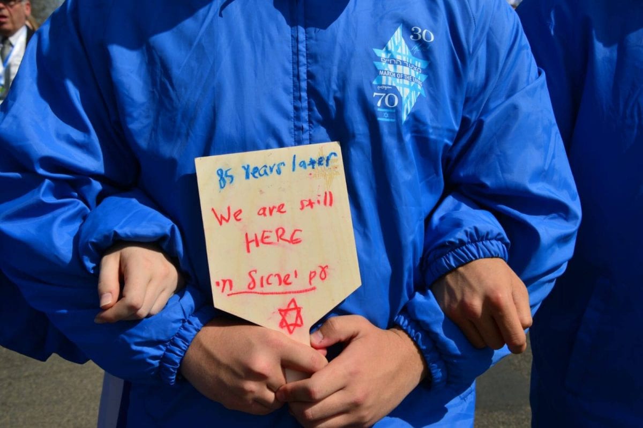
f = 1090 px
Prompt: how wide would u say the cream colored cardboard sign at [277, 235] is
(in inches) A rough figure will do.
Response: 6 inches.

Prompt: The cream colored cardboard sign at [277, 235] is how far from the camera (inches)? A rough figure will do.
Response: 44 inches.

